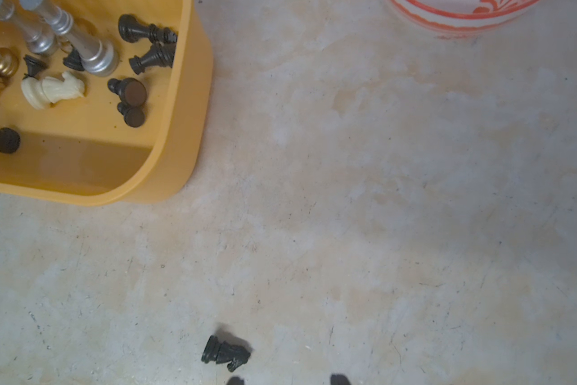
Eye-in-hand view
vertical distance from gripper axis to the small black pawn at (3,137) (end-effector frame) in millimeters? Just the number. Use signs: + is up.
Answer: 22
